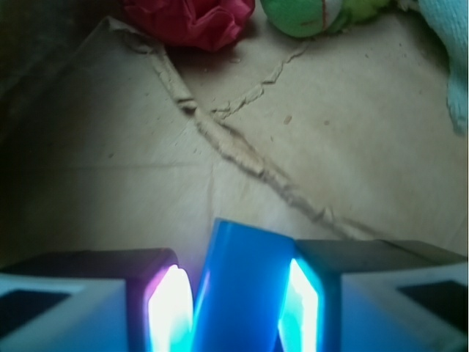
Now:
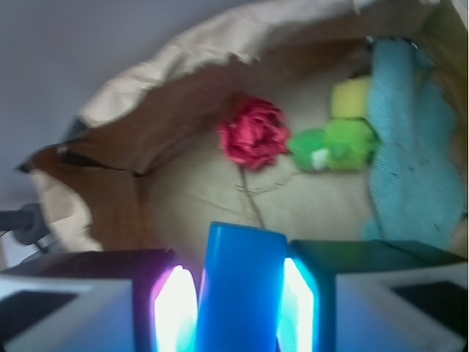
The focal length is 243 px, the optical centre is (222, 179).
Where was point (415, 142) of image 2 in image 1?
out of view
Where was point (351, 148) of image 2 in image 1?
out of view
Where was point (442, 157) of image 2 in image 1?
out of view
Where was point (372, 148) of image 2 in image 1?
out of view
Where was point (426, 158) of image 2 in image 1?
out of view
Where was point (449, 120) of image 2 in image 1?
out of view
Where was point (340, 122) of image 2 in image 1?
out of view
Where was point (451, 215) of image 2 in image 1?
out of view
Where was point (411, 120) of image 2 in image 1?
out of view
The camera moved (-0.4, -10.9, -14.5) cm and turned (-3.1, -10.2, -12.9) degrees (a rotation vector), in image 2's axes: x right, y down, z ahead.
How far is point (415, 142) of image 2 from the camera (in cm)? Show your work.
Same point in image 1: out of view, so can't triangulate
Depth by eye ≈ 16.8 cm
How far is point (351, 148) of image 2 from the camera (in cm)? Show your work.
Same point in image 1: out of view, so can't triangulate
Depth by eye ≈ 16.8 cm
